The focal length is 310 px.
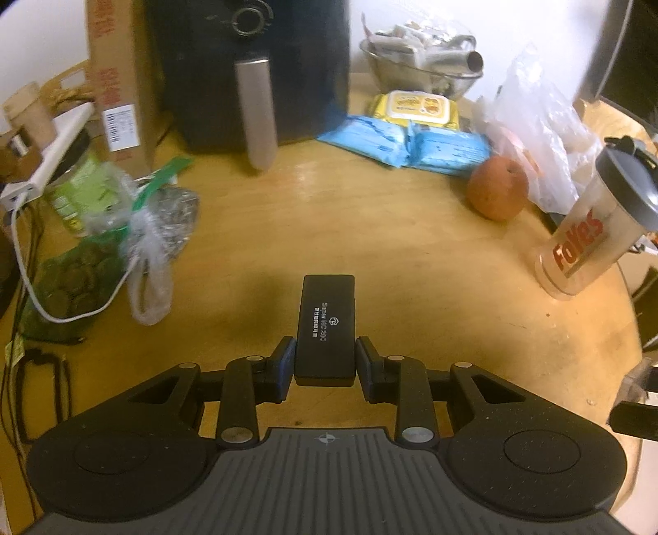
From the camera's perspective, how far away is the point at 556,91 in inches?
12.46

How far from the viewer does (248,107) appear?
0.887 ft

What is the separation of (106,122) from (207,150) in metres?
0.154

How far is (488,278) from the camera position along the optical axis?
294mm

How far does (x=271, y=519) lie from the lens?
0.126 feet

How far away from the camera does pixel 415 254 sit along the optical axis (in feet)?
1.009

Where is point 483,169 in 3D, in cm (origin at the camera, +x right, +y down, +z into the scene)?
(18.2, -12.2, 30.6)

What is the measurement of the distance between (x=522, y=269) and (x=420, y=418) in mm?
312

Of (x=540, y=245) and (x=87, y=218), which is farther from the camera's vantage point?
(x=540, y=245)

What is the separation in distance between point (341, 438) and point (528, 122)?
391 millimetres

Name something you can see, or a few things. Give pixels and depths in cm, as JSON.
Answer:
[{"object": "round wooden table", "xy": [330, 231], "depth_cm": 32.0}, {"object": "slim black box", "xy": [327, 325], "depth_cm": 14.5}, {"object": "orange fruit", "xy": [497, 188], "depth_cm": 29.6}, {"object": "cardboard box", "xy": [119, 82], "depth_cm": 23.2}, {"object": "metal bowl", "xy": [420, 61], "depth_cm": 34.7}, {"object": "black air fryer", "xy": [251, 70], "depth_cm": 24.0}]

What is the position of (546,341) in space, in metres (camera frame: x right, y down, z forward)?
(0.232, 0.070, 0.255)

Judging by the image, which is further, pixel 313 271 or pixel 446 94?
pixel 446 94

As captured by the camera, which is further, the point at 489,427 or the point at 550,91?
the point at 550,91

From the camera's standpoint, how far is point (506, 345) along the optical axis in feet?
0.838

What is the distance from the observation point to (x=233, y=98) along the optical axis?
30.6cm

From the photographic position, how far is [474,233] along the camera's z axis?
325 mm

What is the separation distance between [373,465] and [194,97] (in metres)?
0.394
